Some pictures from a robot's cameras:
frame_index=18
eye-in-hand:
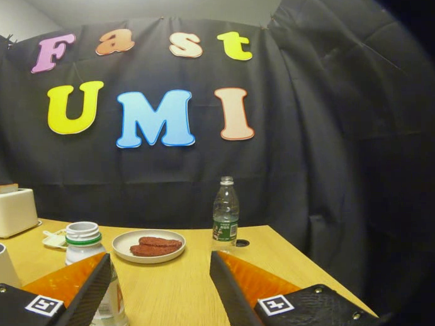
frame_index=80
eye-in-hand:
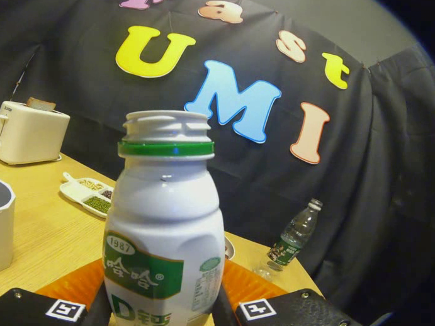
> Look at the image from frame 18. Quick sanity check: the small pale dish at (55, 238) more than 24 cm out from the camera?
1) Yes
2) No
1
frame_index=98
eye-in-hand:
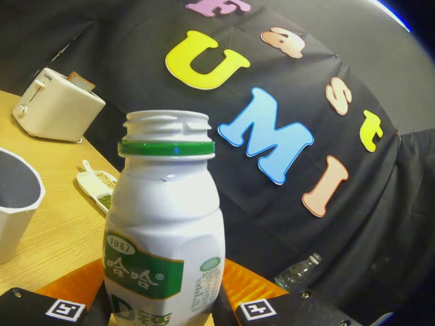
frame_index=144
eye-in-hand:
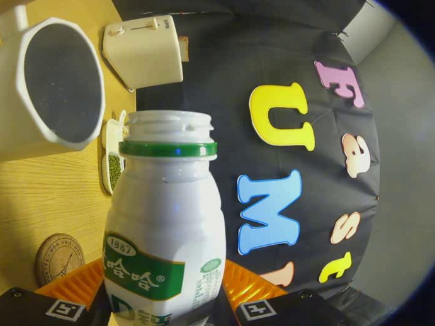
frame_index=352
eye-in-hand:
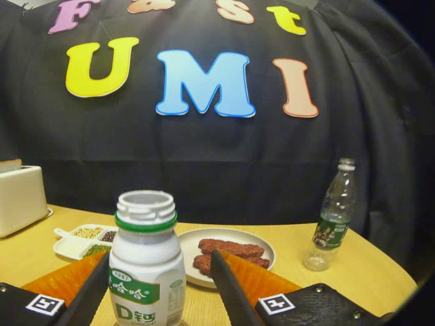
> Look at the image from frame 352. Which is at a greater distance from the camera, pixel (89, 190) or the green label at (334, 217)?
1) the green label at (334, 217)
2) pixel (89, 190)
2
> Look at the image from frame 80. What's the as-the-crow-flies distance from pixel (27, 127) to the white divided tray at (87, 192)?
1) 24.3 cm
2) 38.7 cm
1
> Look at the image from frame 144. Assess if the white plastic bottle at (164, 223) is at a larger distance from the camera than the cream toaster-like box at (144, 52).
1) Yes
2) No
2
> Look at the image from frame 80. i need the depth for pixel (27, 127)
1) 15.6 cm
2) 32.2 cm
2
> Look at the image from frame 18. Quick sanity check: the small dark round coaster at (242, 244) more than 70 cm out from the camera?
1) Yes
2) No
2
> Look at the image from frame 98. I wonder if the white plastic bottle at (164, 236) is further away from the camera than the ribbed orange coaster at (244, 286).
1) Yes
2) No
2
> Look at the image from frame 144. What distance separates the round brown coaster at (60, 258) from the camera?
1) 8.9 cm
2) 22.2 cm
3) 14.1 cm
3
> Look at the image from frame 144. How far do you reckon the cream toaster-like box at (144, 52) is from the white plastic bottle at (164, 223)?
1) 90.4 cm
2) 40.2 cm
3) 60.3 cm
2
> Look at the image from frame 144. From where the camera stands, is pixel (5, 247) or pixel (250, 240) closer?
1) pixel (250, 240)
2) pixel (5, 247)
2
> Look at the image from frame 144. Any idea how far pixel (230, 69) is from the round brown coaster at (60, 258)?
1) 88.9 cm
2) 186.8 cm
1
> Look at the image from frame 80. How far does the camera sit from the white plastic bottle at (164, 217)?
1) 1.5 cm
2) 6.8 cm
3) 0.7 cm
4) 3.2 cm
2
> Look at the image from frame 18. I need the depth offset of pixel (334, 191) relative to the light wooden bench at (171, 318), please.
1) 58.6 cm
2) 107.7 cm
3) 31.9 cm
1
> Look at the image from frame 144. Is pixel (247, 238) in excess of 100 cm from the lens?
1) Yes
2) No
2
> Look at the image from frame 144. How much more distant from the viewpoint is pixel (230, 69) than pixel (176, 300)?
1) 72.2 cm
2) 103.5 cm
1
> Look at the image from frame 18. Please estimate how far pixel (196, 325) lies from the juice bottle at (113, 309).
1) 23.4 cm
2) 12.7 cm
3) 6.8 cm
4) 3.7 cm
2
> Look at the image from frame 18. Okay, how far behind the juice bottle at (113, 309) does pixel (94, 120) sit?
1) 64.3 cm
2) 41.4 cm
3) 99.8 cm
1
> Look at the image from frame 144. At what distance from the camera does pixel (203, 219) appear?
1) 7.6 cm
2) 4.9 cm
1
